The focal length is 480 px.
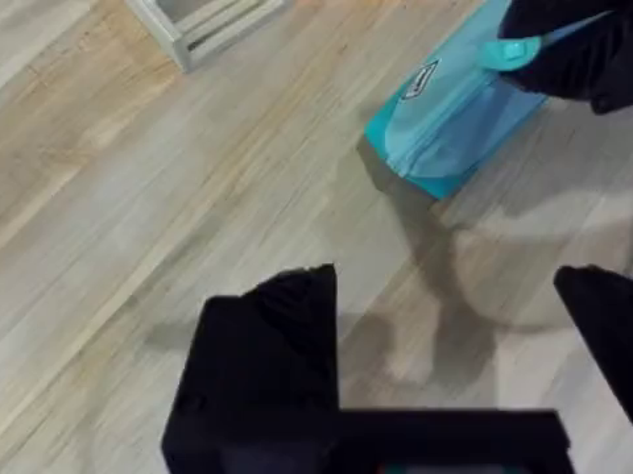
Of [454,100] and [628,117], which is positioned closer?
[454,100]

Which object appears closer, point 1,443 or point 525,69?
point 525,69

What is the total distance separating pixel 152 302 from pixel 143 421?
80 millimetres

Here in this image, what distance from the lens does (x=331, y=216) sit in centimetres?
36.2

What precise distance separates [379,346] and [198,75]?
25.0cm

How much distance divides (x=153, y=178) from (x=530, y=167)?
292mm

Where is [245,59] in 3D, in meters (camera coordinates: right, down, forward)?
(-0.056, -0.141, 0.387)

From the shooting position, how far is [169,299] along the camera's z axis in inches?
13.55

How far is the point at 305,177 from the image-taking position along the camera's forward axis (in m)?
0.368

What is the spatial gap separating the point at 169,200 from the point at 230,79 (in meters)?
0.108

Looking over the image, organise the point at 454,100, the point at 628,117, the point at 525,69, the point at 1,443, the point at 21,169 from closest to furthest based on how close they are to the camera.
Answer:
the point at 525,69, the point at 454,100, the point at 1,443, the point at 21,169, the point at 628,117

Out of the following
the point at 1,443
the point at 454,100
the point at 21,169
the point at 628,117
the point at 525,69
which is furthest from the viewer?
the point at 628,117

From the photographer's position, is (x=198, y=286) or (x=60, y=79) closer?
(x=198, y=286)

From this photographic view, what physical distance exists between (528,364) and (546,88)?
8.03 inches

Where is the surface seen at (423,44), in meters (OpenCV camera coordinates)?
(0.090, -0.161, 0.397)

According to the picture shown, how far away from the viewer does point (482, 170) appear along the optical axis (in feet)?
1.228

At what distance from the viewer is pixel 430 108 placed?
28.2 cm

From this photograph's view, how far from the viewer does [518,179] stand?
0.374 metres

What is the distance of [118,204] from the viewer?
35.8 cm

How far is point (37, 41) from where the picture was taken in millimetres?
384

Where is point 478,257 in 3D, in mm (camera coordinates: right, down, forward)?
(123, 16, 359)

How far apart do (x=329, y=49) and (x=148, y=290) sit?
235 millimetres

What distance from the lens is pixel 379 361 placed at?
0.340m
